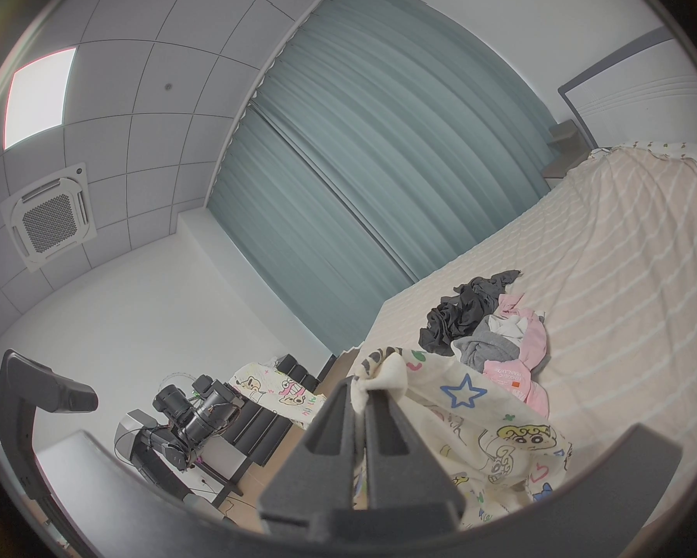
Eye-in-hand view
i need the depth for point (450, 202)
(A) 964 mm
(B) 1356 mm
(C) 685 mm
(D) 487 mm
B
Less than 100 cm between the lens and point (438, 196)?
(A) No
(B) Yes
A
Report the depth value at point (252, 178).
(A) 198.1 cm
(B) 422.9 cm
A
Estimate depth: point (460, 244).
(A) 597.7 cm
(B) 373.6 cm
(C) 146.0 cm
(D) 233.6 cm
C
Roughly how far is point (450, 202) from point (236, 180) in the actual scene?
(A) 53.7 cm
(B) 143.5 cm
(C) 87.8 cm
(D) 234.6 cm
D
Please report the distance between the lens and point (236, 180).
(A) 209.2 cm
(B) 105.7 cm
A
